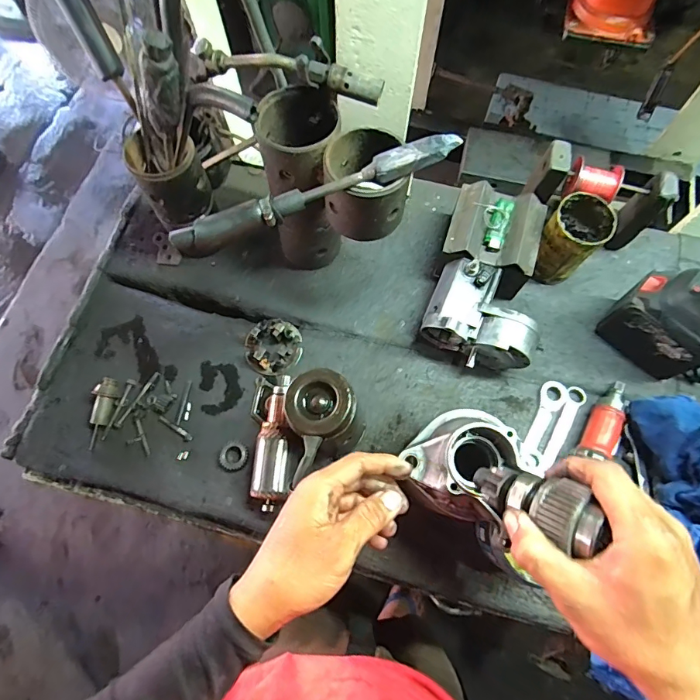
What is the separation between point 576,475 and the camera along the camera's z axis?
288 mm

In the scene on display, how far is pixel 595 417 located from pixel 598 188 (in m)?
0.29

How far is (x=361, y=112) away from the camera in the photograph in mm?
743

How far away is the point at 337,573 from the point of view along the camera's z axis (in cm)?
29.2

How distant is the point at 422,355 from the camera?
1.984 ft

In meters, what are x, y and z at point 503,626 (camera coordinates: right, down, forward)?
(0.414, 0.746, 1.160)

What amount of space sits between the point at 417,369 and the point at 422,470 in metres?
0.20

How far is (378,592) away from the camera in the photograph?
1349 millimetres

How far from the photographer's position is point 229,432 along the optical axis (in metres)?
0.57

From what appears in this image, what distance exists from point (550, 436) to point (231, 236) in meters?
0.46

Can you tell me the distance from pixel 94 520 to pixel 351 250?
4.075ft

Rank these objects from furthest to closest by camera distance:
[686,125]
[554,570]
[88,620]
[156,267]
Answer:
[88,620]
[686,125]
[156,267]
[554,570]

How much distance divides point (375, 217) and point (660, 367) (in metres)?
0.43

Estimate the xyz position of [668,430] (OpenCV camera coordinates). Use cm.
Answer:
(35.9, 9.0, 48.5)

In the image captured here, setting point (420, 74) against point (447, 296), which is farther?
point (420, 74)

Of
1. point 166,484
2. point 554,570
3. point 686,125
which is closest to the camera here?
point 554,570

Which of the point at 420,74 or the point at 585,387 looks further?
the point at 420,74

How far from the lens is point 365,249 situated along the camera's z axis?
2.151 ft

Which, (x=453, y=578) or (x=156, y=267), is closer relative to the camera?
(x=453, y=578)

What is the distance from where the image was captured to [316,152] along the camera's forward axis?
0.44 metres

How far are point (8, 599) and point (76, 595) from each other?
192 millimetres

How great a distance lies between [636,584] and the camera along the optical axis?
239 millimetres

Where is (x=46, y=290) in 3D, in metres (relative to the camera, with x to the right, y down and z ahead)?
(-1.152, -0.225, 1.636)
